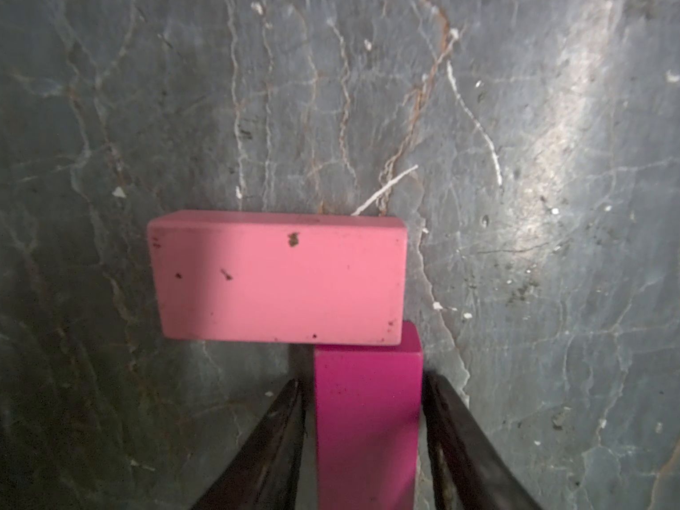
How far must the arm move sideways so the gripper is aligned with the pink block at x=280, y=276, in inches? 0.8 inches to the left.
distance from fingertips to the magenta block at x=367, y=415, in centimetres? About 1.7 centimetres straight-line.
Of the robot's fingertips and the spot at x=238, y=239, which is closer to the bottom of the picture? The robot's fingertips are closer to the bottom edge than the spot at x=238, y=239.
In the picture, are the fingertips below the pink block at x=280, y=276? Yes.
